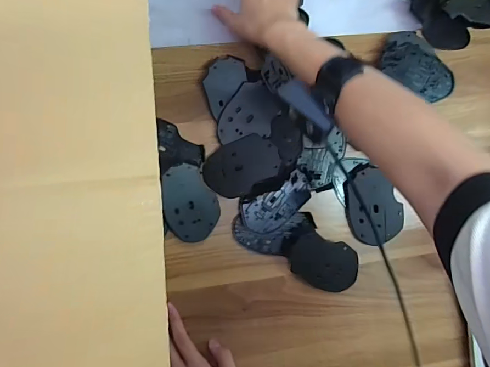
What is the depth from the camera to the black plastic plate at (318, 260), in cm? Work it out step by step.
Edge pixels: (287, 248), (356, 279)
Actual size across the view ≈ 10.8 cm
Apparent size = √((356 - 287)² + (279 - 248)²) = 76 px
Focal length ≈ 360 px
Depth = focal length × actual size / apparent size = 360 × 10.8 / 76 = 51.2 cm
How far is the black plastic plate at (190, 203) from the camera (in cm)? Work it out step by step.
Edge pixels: (189, 164), (189, 243)
Actual size across the view ≈ 11.1 cm
Apparent size = 243 - 164 = 79 px
Depth = focal length × actual size / apparent size = 360 × 11.1 / 79 = 50.6 cm
